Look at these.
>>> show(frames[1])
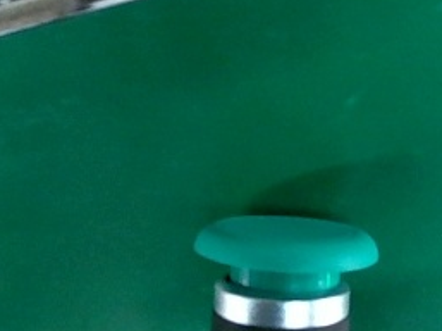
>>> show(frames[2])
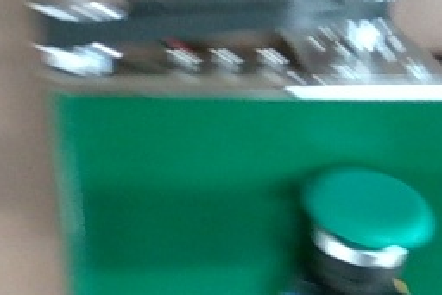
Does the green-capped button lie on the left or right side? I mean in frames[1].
right

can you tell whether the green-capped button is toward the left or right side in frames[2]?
right

